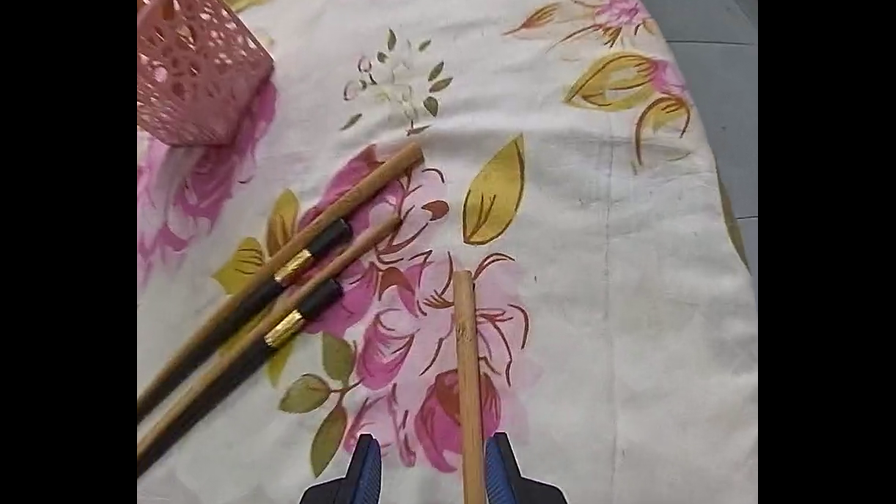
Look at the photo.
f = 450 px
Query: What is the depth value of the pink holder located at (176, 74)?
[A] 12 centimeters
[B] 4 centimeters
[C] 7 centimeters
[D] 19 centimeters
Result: [D] 19 centimeters
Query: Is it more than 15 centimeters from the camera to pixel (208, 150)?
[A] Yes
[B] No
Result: [A] Yes
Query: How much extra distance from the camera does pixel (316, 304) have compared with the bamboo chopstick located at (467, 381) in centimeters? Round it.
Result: 3 centimeters
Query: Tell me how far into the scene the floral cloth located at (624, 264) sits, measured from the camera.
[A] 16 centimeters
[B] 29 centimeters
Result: [A] 16 centimeters
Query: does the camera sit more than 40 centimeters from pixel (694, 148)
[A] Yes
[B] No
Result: [B] No
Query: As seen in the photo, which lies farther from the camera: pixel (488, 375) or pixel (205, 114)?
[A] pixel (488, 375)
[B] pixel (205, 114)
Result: [B] pixel (205, 114)
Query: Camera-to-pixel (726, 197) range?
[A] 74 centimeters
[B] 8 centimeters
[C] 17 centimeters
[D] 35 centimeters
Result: [C] 17 centimeters
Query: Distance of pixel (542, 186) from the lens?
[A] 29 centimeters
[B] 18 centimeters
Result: [B] 18 centimeters
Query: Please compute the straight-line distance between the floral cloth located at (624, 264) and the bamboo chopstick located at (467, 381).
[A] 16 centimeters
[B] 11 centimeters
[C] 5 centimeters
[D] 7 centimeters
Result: [D] 7 centimeters
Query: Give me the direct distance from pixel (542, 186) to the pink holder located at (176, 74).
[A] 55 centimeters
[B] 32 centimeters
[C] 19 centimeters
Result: [C] 19 centimeters
